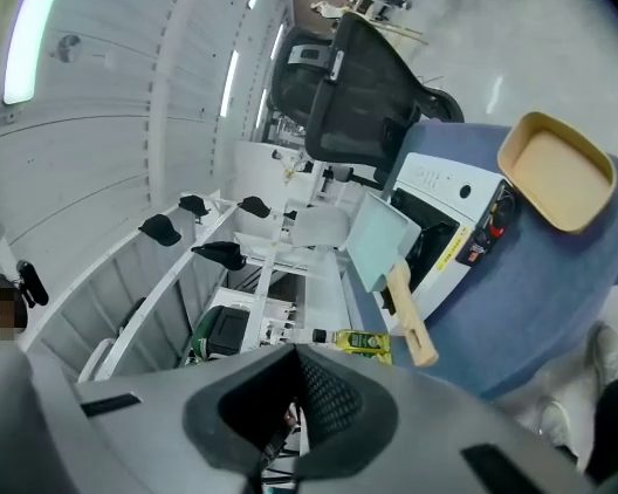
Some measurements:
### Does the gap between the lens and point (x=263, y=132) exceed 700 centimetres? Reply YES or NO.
NO

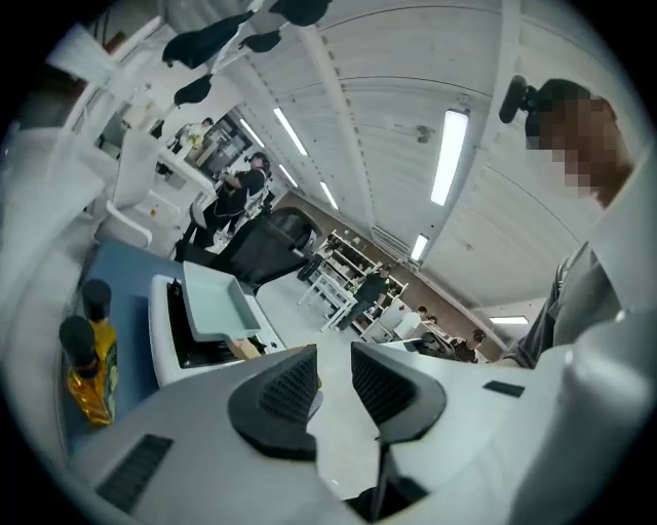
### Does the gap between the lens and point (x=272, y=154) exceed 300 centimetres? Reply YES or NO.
YES

